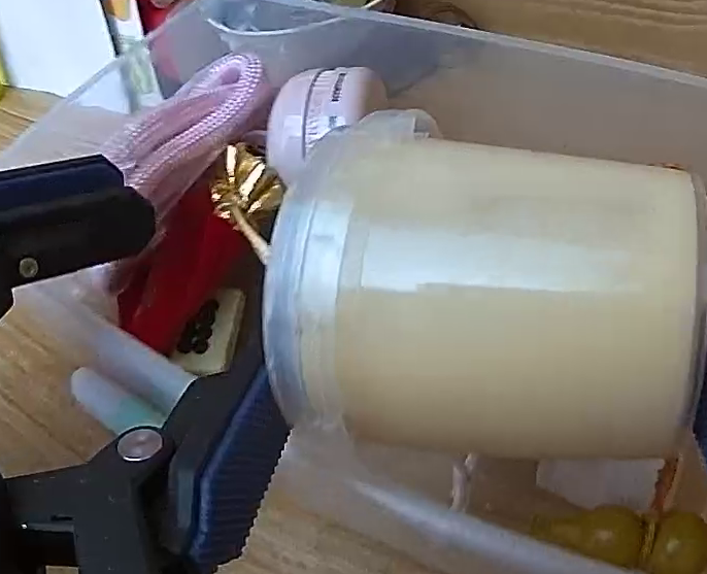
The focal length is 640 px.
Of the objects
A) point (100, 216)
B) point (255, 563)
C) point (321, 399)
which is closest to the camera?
point (321, 399)

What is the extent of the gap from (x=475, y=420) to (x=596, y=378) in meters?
0.02

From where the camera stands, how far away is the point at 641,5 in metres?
0.28

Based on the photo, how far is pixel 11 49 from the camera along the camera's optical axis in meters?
0.36

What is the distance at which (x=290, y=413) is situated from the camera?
0.10 metres

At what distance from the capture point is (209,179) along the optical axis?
0.728ft

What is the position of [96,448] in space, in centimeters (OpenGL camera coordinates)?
(-9.5, -6.2, -21.5)

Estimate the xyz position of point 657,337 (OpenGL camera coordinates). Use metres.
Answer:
(0.043, -0.009, -0.084)

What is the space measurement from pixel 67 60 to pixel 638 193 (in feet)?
1.16

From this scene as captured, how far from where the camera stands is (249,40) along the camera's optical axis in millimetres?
278

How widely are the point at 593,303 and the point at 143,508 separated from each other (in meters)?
0.07

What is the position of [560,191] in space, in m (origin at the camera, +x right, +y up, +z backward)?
(0.031, 0.014, -0.093)

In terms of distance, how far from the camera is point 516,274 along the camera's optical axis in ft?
0.29

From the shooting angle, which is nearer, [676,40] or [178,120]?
[178,120]

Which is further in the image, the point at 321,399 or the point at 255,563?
the point at 255,563

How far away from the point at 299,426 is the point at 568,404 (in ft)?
0.14

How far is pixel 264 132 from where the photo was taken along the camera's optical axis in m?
0.23

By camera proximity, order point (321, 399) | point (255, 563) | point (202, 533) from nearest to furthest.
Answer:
1. point (202, 533)
2. point (321, 399)
3. point (255, 563)

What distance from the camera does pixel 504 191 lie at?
0.09 metres

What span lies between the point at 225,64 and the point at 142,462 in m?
0.19

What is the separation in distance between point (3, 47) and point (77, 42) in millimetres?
97

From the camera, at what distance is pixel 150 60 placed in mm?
249

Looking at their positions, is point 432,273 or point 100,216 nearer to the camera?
point 432,273
